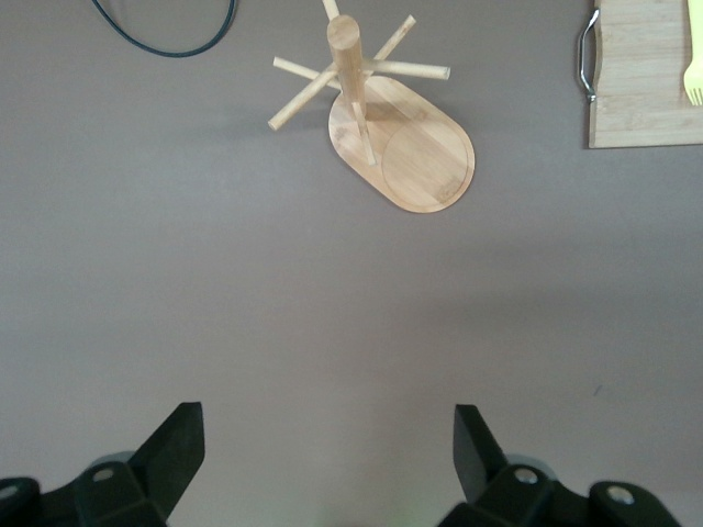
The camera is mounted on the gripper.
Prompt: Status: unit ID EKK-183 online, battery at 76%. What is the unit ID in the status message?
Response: EKK-183

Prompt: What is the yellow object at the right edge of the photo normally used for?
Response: Picking up and eating food

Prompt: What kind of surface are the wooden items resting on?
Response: A plain grey surface

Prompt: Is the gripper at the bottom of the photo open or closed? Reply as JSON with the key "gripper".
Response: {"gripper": "open"}

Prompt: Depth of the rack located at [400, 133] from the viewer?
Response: 0.585 m

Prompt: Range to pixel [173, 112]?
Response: 0.601 m

